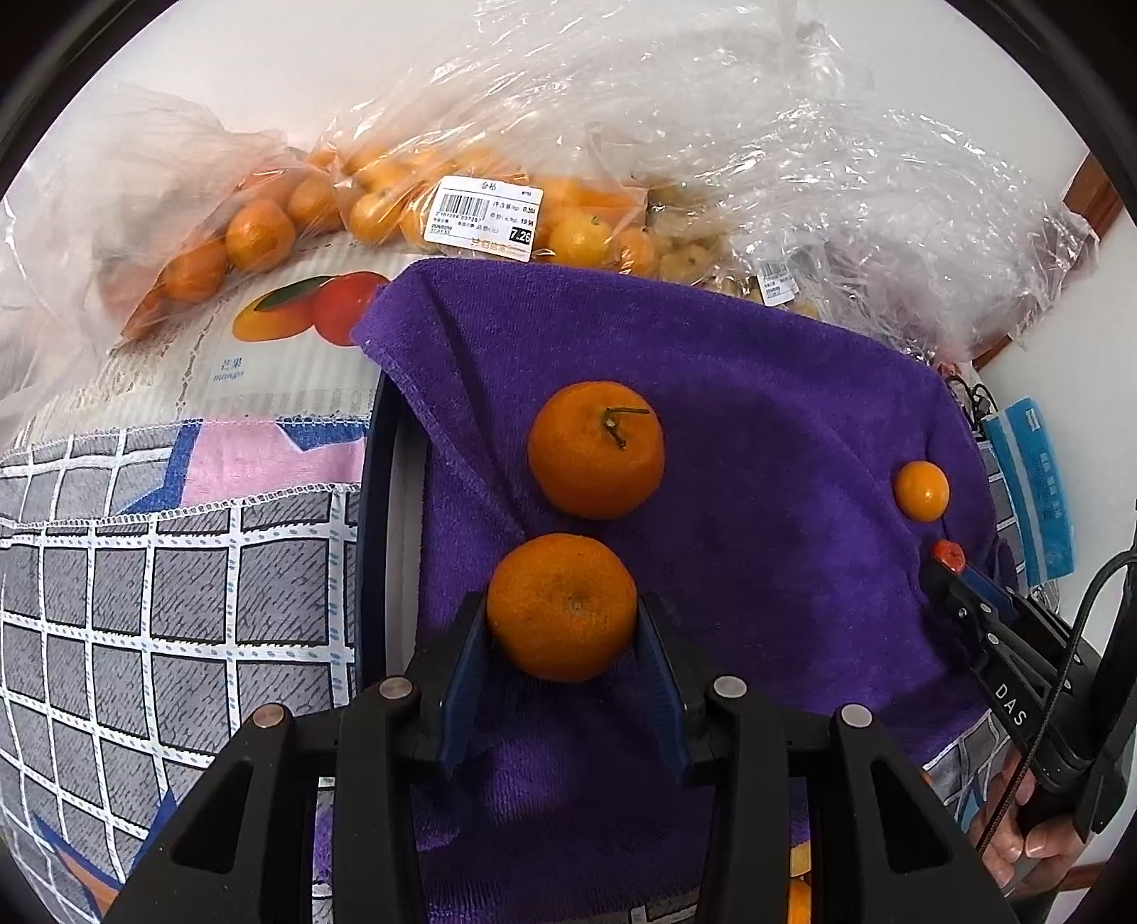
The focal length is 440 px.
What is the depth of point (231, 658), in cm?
10.2
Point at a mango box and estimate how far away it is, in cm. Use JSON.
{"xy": [270, 335], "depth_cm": 15.3}
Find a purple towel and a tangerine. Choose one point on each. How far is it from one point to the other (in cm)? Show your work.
Purple towel: at (782, 441), depth ≈ 17.9 cm
Tangerine: at (561, 605), depth ≈ 10.1 cm
Gap across the image ≈ 11.1 cm
Depth gap = 17.9 − 10.1 = 7.8 cm
Total distance = √(gap across the image² + depth gap²) = √(11.1² + 7.8²) = 13.6 cm
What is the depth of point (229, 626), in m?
0.106
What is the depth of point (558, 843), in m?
0.099
